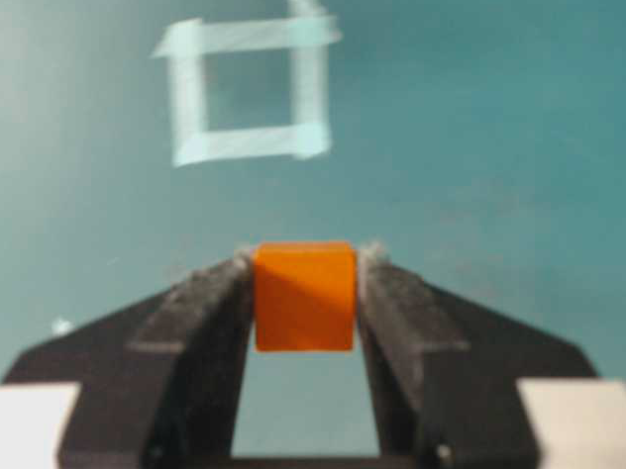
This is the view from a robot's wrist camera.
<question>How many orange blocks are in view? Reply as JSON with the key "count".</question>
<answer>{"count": 1}</answer>
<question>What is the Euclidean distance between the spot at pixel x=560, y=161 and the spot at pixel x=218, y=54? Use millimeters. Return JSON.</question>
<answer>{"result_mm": 158}</answer>
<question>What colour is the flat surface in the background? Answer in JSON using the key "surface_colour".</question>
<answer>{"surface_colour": "teal"}</answer>
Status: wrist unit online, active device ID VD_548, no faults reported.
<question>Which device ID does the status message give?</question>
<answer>VD_548</answer>
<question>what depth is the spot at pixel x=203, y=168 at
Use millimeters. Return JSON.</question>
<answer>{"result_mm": 283}</answer>
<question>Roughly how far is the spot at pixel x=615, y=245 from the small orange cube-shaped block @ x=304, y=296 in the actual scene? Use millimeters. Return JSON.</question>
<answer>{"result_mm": 196}</answer>
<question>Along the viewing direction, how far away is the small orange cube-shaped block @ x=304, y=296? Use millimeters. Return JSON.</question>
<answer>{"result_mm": 151}</answer>
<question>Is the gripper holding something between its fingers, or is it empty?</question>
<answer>Holding something</answer>
